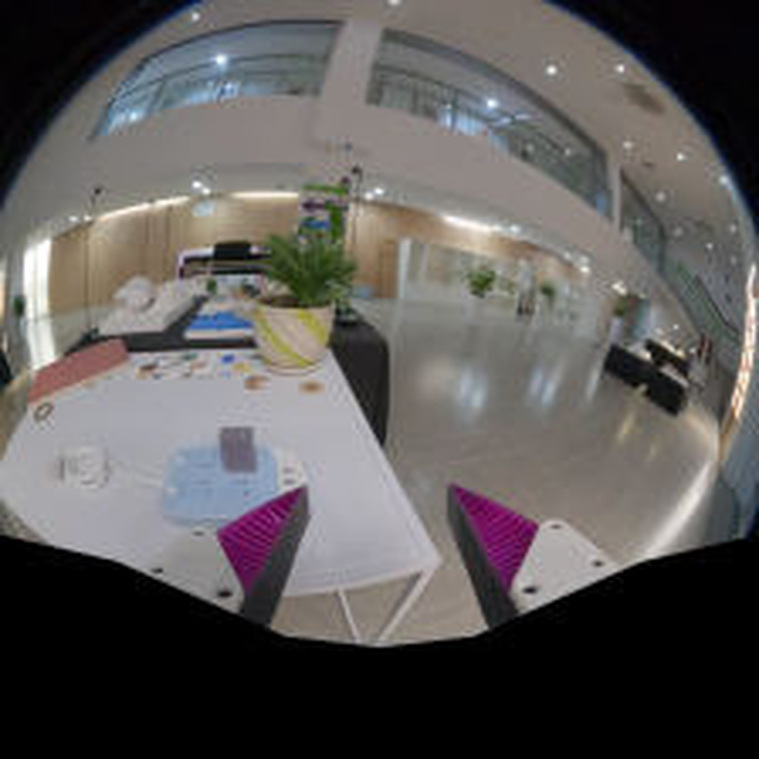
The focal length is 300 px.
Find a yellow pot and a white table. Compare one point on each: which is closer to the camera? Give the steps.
Yellow pot: pixel (299, 313), depth ~ 52.9 cm
White table: pixel (137, 459), depth ~ 29.5 cm
Depths: 29.5 < 52.9
Closer to the camera: white table
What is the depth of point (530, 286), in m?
6.386
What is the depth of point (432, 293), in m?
5.890
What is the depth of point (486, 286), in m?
4.786
